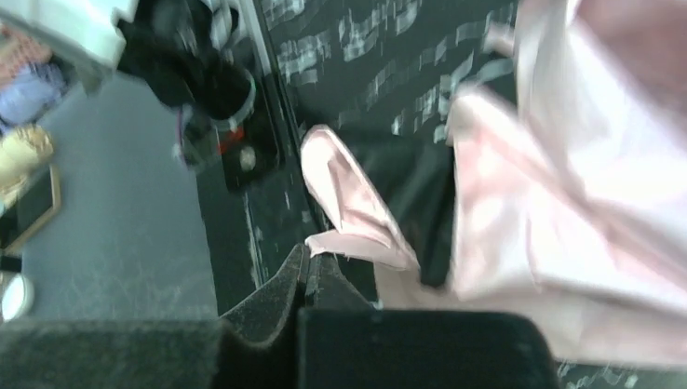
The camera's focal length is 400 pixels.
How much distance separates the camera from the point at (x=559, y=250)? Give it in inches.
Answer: 4.6 inches
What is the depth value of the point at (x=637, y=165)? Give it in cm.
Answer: 11.8 centimeters
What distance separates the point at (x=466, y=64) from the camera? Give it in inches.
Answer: 12.6 inches
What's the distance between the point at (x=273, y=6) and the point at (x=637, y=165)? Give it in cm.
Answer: 44.8 centimeters
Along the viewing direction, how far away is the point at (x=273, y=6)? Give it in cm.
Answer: 47.4 centimeters
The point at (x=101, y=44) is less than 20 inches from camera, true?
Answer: yes
